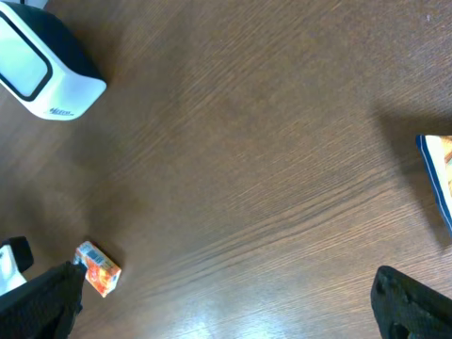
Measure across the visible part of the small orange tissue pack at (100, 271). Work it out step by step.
Real size ≈ 8.2 cm
Edge pixels: (78, 247), (115, 286)
Apparent size = √((115 - 78)² + (286 - 247)²) = 54 px
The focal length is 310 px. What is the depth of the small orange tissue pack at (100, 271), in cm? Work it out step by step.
Depth = focal length · real size / apparent size = 310 · 8.2 / 54 = 47.1 cm
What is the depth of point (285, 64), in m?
0.297
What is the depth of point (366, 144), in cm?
28.5
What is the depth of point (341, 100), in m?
0.284
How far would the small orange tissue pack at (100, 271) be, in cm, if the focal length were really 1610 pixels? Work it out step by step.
Depth = focal length · real size / apparent size = 1610 · 8.2 / 54 = 244.5 cm
